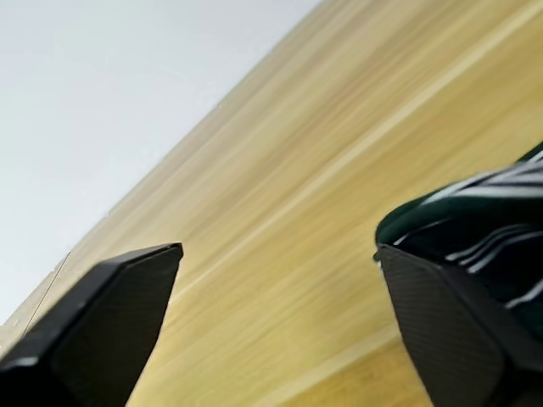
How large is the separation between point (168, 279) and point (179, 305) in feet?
0.515

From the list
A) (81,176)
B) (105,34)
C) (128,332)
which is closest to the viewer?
(128,332)

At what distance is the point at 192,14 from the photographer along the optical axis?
1.384 ft

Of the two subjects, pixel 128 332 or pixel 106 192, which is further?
pixel 106 192

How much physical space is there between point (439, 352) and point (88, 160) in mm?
651

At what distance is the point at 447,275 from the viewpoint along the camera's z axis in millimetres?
63

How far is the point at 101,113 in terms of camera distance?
485 millimetres

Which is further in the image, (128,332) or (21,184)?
(21,184)

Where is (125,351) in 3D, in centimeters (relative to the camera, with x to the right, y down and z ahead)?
(-3.9, 3.5, 6.7)

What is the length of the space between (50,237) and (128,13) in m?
0.513

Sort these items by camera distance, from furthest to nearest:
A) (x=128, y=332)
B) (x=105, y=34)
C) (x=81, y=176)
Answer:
(x=81, y=176) > (x=105, y=34) > (x=128, y=332)

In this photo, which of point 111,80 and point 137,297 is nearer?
point 137,297

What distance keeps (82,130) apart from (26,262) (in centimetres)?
38.5

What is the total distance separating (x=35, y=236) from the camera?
1.947ft

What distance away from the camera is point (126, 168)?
55.2 centimetres

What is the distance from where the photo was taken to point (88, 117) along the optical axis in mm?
485

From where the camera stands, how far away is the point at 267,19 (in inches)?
17.71

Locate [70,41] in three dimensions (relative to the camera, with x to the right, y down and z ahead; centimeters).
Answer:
(-33.7, -29.3, 41.5)

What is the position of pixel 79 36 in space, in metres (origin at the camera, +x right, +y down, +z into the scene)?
(-0.321, -0.299, 0.414)

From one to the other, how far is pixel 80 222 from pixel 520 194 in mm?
746

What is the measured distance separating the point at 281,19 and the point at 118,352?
0.556 m

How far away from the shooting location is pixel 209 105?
517mm

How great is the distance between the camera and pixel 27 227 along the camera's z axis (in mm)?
579
